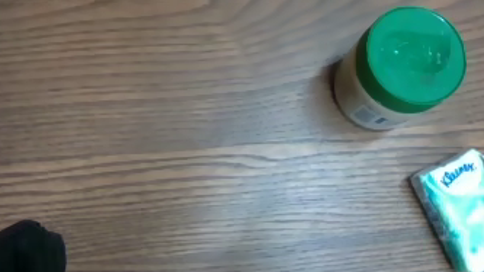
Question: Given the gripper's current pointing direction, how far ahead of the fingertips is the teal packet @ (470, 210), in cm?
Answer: Around 18.3 centimeters.

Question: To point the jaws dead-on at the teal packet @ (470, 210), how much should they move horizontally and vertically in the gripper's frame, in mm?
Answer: Right: 131 millimeters, then down: 150 millimeters.

